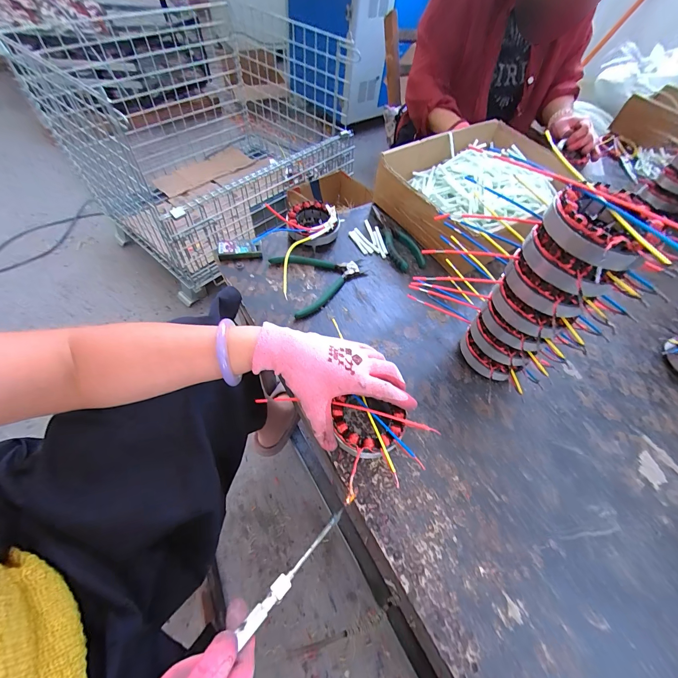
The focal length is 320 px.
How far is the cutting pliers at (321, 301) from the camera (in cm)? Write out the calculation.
Edges: (270, 263), (357, 264)
Physical span across the view ≈ 13.5 cm
Span in the image = √((357 - 270)² + (264 - 263)²) = 87 px
Distance from the camera = focal length × physical span / span in the image = 320 × 13.5 / 87 = 49.7 cm
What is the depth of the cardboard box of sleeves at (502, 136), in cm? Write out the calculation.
Edges: (419, 245), (532, 140)
Physical span across the view ≈ 29.0 cm
Span in the image = √((532 - 419)² + (245 - 140)²) = 154 px
Distance from the camera = focal length × physical span / span in the image = 320 × 29.0 / 154 = 60.3 cm
